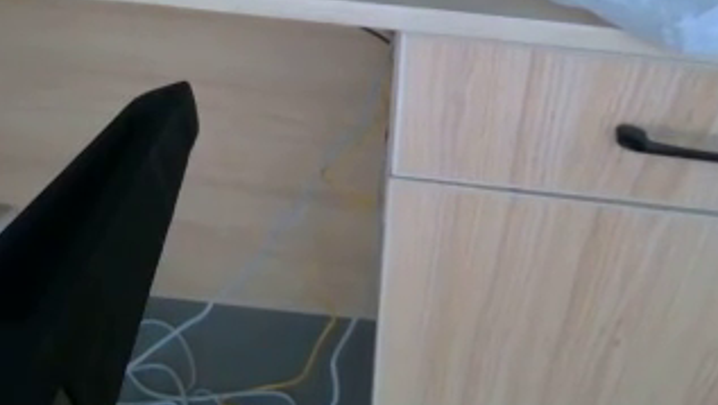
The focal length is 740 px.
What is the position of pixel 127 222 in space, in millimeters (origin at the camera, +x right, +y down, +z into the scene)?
(-30, 2, 102)

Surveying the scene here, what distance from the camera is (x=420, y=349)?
2.322ft

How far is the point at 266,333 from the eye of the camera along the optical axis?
1405mm

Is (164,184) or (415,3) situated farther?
(415,3)

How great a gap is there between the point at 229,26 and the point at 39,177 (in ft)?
1.630

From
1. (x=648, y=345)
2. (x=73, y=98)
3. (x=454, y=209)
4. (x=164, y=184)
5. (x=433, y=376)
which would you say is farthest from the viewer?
(x=73, y=98)

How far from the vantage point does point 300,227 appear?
50.64 inches

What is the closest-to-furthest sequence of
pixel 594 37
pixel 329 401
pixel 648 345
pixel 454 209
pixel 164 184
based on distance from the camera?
pixel 164 184
pixel 594 37
pixel 454 209
pixel 648 345
pixel 329 401

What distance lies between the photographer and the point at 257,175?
121.3cm

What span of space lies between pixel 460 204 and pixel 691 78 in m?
0.195

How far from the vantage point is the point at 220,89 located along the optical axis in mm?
1097

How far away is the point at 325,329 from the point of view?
140.8cm

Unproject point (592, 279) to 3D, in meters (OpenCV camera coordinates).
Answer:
(0.196, 0.064, 0.616)

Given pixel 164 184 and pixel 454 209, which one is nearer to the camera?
pixel 164 184

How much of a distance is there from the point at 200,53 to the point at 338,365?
0.610m

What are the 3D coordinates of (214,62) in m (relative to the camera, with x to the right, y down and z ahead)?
(-0.199, -0.199, 1.061)

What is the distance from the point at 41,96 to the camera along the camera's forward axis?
1167 mm

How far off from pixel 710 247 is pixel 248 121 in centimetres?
73.0

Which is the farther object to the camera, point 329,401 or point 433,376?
point 329,401

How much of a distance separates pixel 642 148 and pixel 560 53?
0.302 feet

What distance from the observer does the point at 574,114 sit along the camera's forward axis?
0.509 m

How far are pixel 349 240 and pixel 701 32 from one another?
918 mm

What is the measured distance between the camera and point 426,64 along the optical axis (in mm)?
499
